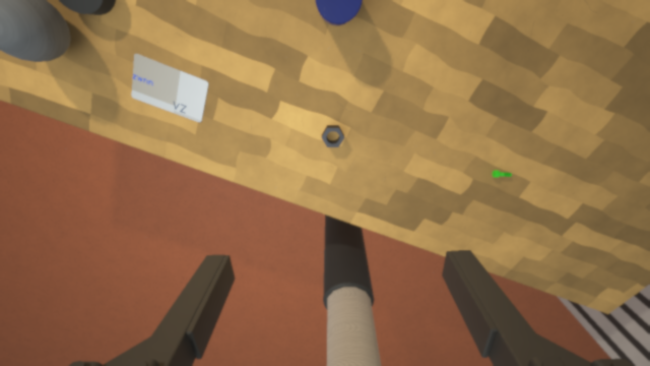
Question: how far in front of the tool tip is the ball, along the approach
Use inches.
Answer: 8.3 inches

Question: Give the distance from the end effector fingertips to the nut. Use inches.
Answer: 10.5 inches

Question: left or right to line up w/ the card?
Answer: left

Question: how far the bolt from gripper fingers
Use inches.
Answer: 14.4 inches

